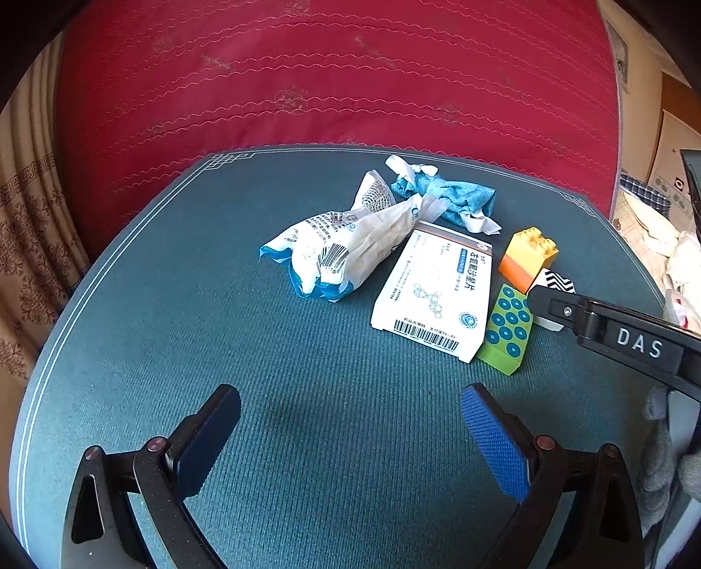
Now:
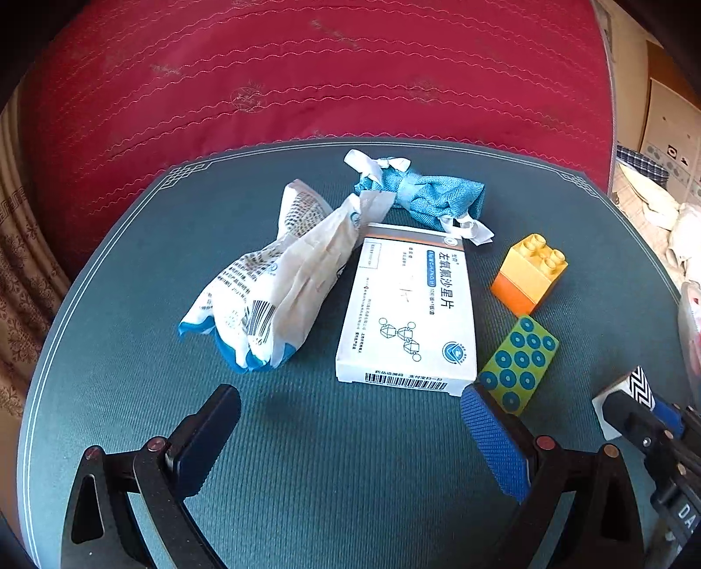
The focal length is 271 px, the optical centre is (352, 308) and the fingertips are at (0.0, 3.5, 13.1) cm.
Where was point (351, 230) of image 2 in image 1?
[409, 220]
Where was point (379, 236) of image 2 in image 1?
[426, 230]
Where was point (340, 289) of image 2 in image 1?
[390, 259]
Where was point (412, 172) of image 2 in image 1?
[438, 177]
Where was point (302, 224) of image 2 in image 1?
[375, 204]
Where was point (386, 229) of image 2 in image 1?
[433, 227]
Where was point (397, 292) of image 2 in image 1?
[432, 270]
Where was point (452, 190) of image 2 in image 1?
[470, 192]
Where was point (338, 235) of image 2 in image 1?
[400, 220]
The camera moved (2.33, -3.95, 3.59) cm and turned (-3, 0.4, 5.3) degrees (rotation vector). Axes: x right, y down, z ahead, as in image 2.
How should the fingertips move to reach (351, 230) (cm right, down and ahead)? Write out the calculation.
Same point in image 1: (409, 220)
Lens distortion: too large to triangulate
Depth ≈ 14.7 cm
Right of the camera = (x - centre x) * depth / focal length = (351 - 352) * 14.7 / 271 = -0.1 cm
Down from the camera = (y - centre y) * depth / focal length = (230 - 308) * 14.7 / 271 = -4.2 cm
From the fingertips = (right, down, depth) - fingertips = (-0.1, -4.2, 14.7) - (0.0, 3.5, 13.1) = (-0.1, -7.7, 1.6) cm
Between the fingers? no
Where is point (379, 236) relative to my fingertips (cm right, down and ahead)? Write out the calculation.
Same point in image 1: (426, 230)
Lens distortion: too large to triangulate
Depth ≈ 15.9 cm
Right of the camera ≈ 1.6 cm
Down from the camera ≈ -4.4 cm
From the fingertips = (right, down, depth) - fingertips = (1.6, -4.4, 15.9) - (0.0, 3.5, 13.1) = (1.6, -7.9, 2.8) cm
Between the fingers? no
